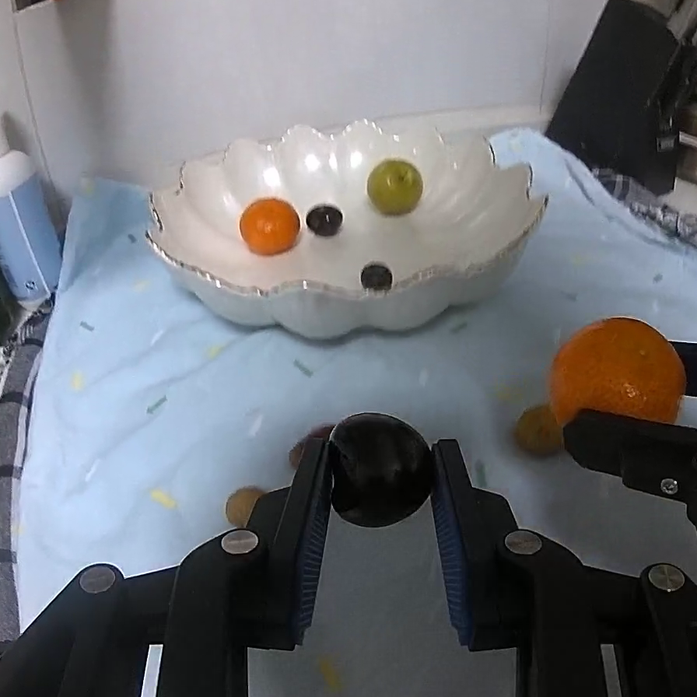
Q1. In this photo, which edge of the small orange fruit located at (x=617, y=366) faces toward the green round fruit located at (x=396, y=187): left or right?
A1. Left

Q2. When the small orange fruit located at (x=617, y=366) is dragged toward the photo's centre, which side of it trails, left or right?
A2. Right

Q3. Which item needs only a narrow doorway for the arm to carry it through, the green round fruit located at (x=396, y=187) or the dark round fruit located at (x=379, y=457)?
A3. The dark round fruit

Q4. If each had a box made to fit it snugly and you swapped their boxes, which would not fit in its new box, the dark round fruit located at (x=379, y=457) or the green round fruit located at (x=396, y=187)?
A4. The green round fruit

